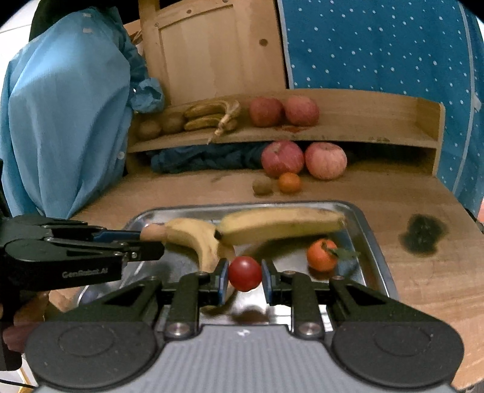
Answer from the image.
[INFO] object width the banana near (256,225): 3.0 centimetres
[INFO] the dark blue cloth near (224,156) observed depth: 41.8 centimetres
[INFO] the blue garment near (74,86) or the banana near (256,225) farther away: The blue garment
